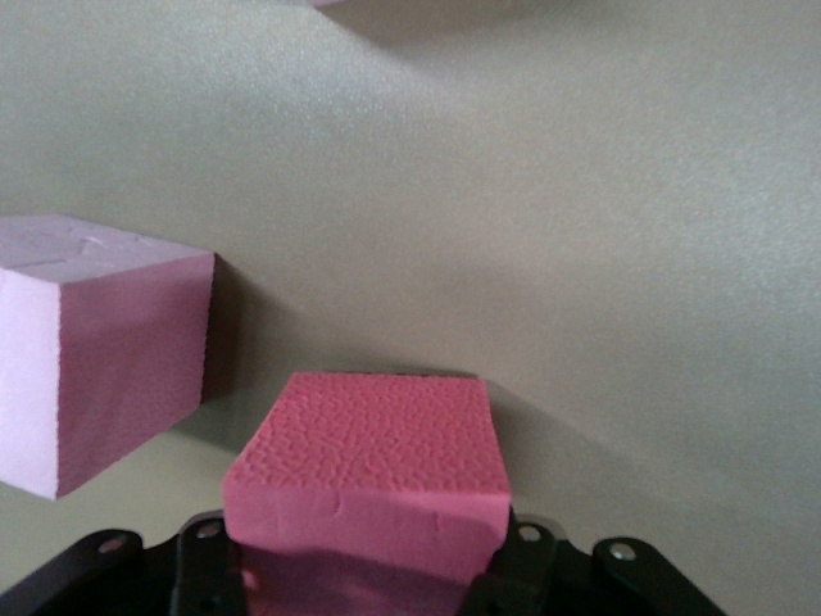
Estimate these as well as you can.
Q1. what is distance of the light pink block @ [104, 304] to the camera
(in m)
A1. 0.126

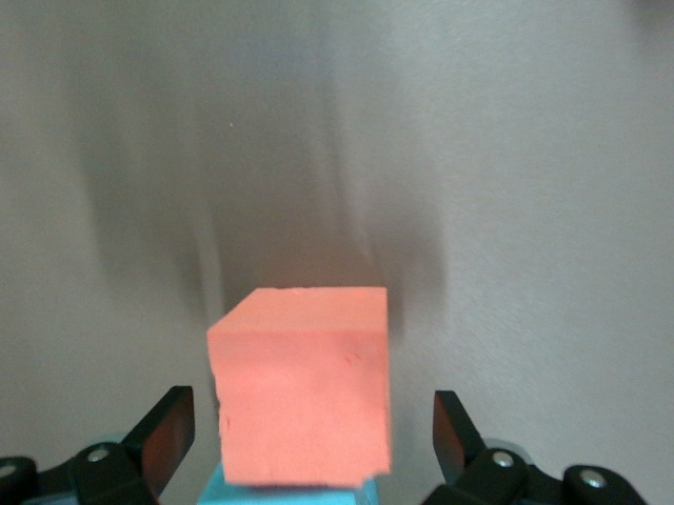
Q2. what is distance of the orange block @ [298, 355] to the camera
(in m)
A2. 0.131

